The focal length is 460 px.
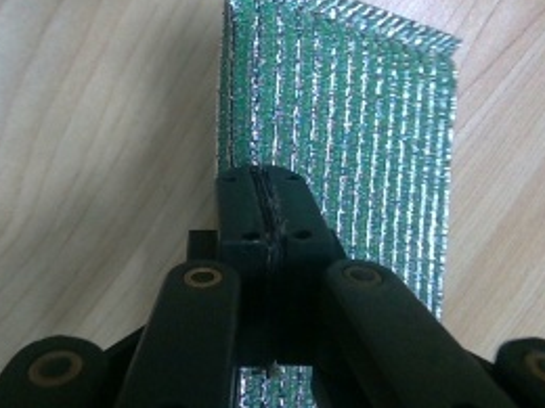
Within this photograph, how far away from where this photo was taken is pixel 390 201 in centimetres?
14.7

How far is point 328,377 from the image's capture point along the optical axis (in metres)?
0.079

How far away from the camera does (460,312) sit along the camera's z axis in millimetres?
182

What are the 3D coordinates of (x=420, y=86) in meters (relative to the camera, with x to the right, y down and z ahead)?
(0.044, -0.036, 0.144)

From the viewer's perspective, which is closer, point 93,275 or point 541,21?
point 93,275

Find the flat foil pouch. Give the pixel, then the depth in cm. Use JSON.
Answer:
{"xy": [340, 105], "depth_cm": 13.2}

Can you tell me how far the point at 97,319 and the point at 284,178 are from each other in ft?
0.249

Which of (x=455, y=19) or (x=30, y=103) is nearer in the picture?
(x=30, y=103)

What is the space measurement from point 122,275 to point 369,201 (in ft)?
0.260

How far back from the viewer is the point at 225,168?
4.66 inches

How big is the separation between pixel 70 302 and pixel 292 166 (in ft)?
0.258

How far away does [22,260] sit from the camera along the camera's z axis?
127 mm

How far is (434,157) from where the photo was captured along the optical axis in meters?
0.152

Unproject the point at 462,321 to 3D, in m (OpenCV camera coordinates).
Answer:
(0.070, 0.044, 0.182)

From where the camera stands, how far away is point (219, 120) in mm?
119

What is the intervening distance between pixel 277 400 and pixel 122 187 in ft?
0.242

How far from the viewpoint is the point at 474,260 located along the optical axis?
7.10 inches

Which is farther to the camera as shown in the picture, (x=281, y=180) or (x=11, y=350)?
(x=11, y=350)
